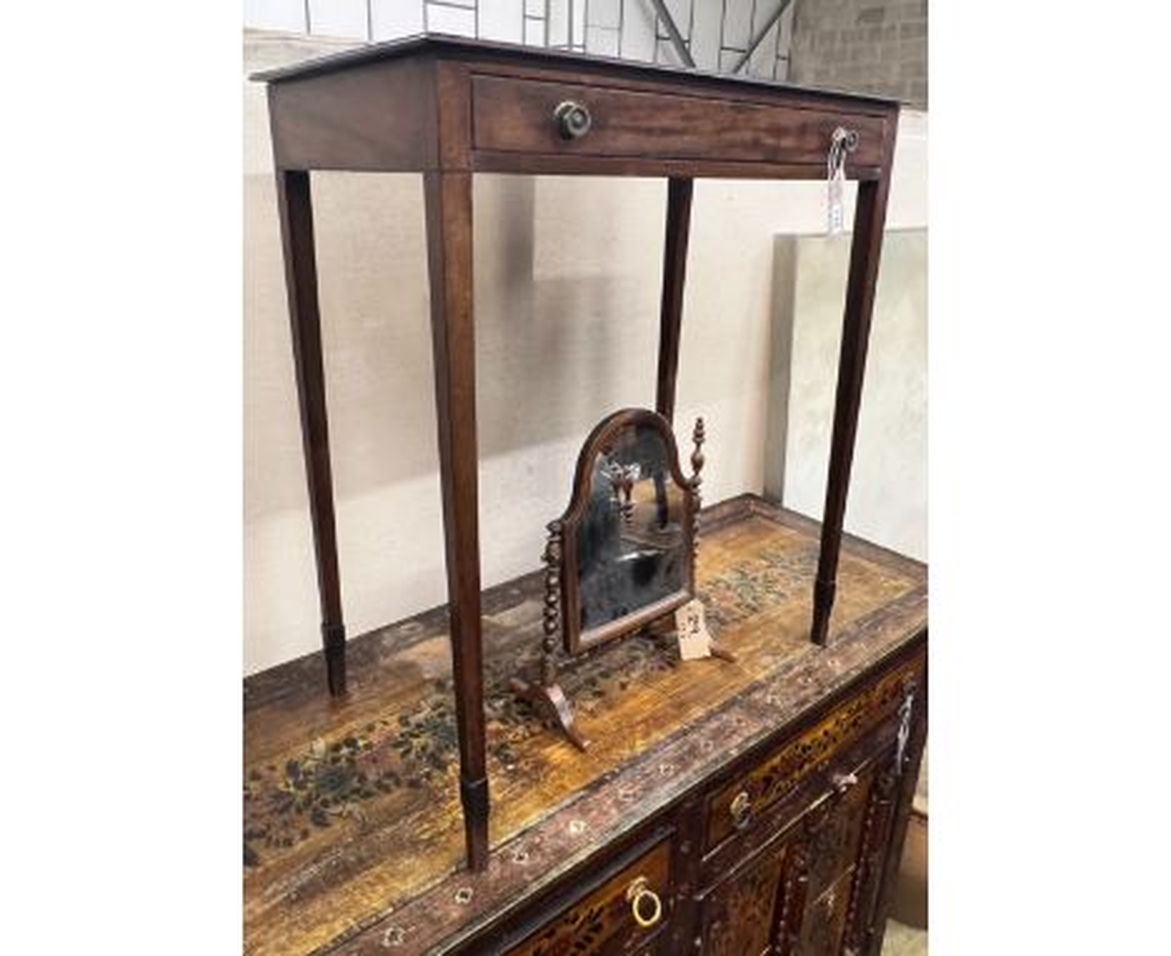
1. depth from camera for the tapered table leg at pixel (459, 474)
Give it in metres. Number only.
1.12
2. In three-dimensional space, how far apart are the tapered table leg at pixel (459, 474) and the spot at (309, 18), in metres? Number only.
0.68
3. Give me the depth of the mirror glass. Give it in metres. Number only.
1.52
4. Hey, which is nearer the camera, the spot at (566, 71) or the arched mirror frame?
spot at (566, 71)
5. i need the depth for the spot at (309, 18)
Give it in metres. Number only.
1.45
